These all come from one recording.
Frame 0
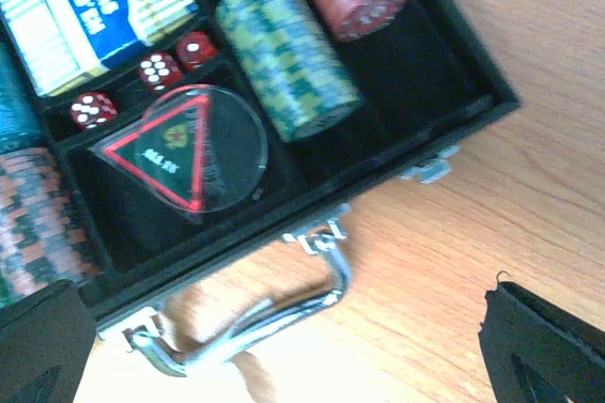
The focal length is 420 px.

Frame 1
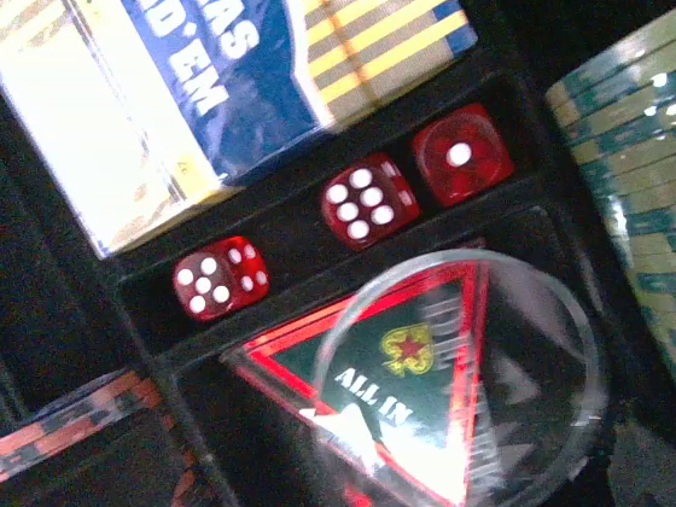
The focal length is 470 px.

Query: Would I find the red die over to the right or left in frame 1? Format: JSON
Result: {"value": "left"}
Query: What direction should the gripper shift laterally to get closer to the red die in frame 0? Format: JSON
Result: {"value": "left"}
